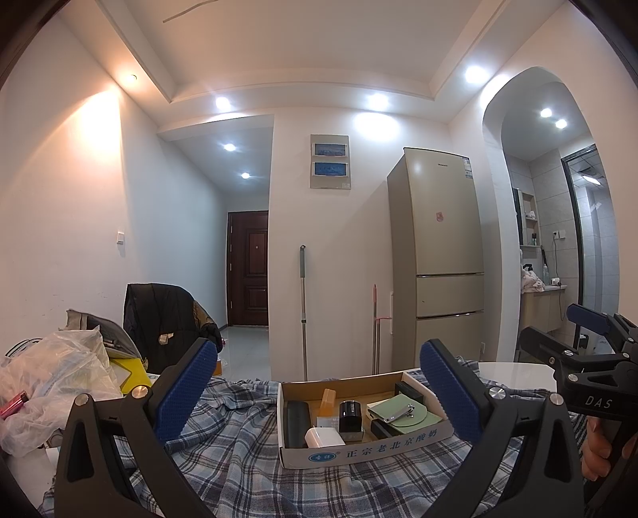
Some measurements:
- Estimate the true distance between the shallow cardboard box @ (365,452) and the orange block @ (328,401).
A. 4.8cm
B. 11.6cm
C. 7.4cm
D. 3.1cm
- B
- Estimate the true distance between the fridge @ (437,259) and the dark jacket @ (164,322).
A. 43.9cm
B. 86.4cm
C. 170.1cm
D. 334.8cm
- C
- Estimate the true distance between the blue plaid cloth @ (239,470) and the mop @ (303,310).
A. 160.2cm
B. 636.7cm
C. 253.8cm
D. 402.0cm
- A
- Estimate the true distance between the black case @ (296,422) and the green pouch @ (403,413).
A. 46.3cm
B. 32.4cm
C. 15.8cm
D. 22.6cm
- C
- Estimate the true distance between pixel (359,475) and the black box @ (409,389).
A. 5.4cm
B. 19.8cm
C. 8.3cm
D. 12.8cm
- B
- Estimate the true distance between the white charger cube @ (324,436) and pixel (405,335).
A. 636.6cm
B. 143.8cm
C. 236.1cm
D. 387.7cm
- B
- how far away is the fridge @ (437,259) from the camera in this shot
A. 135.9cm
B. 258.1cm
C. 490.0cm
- A
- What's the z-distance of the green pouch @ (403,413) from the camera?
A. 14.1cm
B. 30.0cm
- B
